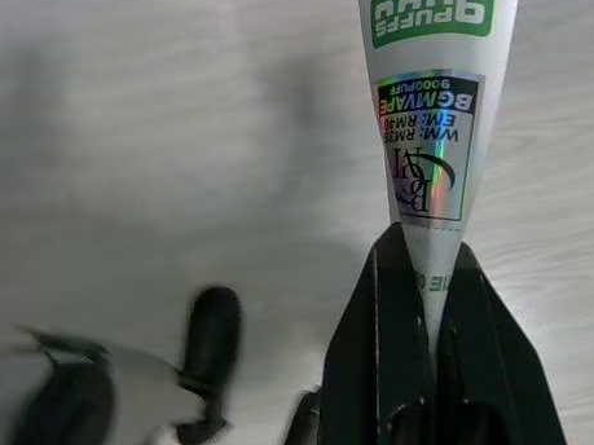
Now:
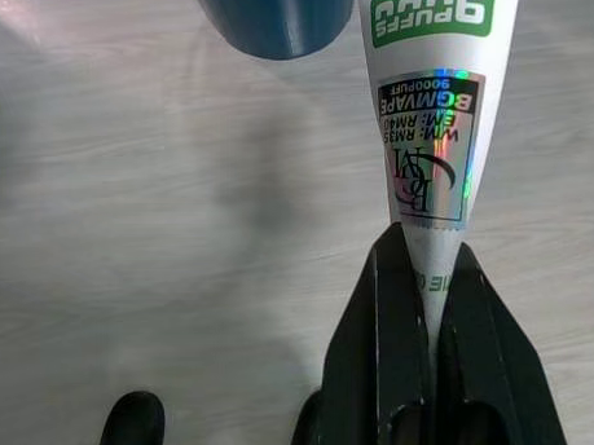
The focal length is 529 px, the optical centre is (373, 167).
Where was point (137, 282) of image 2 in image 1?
[203, 184]
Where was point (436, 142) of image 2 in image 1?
moved
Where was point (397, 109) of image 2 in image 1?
on the gripper
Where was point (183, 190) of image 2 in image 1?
[239, 91]
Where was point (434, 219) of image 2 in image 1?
moved
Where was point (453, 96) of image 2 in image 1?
moved
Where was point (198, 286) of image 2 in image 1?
[262, 186]
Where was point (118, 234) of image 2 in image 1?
[181, 138]
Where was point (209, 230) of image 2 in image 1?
[268, 131]
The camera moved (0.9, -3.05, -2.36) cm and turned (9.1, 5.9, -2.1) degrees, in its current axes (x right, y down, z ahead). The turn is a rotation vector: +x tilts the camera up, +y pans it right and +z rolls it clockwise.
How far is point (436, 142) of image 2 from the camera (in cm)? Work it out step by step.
In image 1: it moved, so can't triangulate
Depth ≈ 7.1 cm
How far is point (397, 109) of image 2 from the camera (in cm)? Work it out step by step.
In image 1: it moves with the camera, so can't triangulate
Depth ≈ 7.5 cm
